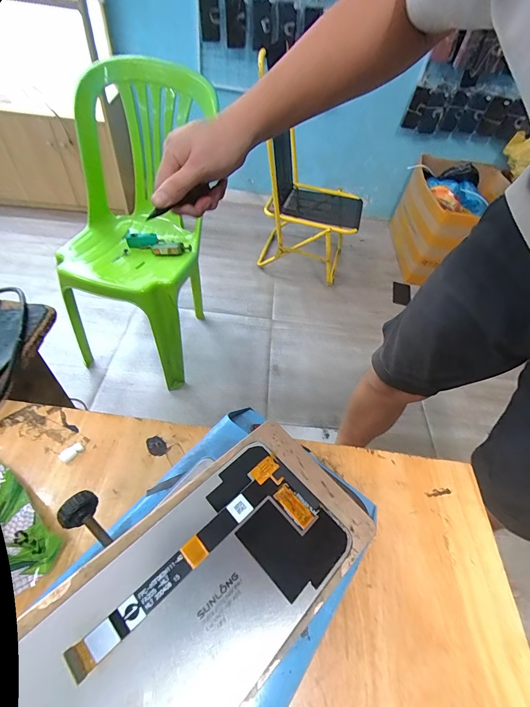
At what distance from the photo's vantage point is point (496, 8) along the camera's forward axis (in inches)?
8.28

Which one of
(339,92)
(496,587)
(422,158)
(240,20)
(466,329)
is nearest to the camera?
(496,587)

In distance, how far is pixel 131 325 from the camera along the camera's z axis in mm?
1360

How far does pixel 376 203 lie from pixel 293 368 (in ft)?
4.11

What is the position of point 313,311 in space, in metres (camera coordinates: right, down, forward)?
(0.220, -0.189, 1.506)

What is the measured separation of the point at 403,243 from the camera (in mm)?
1618

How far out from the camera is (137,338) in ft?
4.36

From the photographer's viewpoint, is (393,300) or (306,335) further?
(393,300)

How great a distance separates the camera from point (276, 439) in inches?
7.46

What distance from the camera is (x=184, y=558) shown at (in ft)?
0.48

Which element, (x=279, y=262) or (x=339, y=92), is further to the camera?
(x=279, y=262)

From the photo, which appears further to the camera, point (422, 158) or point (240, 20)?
point (422, 158)

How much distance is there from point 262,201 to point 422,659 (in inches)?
84.10

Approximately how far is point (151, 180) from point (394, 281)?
1.21 m

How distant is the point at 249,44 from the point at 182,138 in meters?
1.55

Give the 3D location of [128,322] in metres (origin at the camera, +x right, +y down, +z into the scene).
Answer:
(-0.561, -0.126, 1.363)

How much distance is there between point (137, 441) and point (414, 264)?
5.118 ft

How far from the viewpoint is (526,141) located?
155.7 cm

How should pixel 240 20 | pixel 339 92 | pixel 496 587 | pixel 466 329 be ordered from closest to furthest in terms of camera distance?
1. pixel 496 587
2. pixel 339 92
3. pixel 466 329
4. pixel 240 20

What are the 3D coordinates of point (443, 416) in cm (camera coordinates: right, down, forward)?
(63.2, 22.2, 117.6)

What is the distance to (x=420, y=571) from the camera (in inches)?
10.92

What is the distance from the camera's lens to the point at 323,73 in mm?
380

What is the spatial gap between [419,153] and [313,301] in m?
0.96
